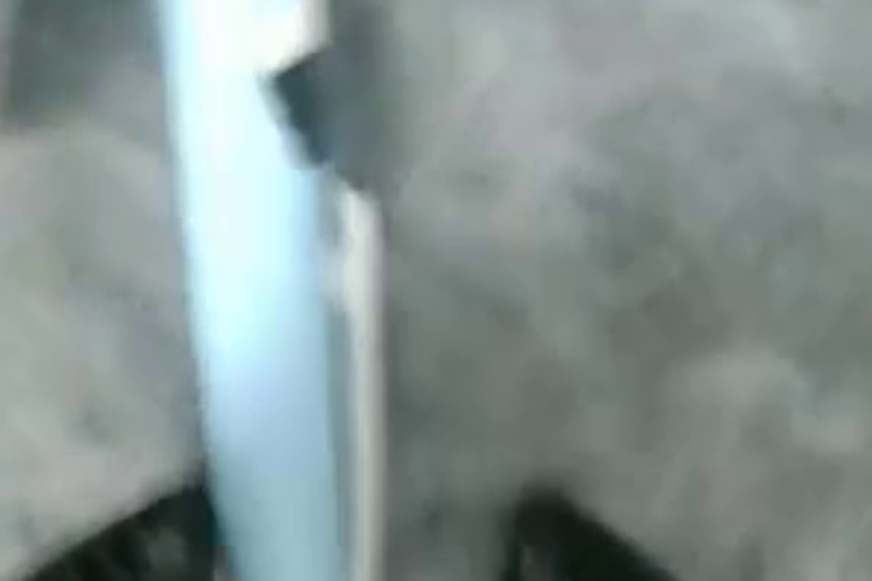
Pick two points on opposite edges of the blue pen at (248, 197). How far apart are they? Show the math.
True size ≈ 1.4 cm
Opposite edges: (177, 206), (355, 186)
Size in pixels = √((355 - 177)² + (206 - 186)²) = 179 px
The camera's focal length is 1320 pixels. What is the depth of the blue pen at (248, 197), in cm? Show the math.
Depth = focal length × true size / size in pixels = 1320 × 1.4 / 179 = 10.3 cm
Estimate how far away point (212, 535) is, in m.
0.120
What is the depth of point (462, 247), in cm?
10.8
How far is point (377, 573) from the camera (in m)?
0.121
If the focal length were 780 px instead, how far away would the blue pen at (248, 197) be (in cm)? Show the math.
Depth = focal length × true size / size in pixels = 780 × 1.4 / 179 = 6.1 cm
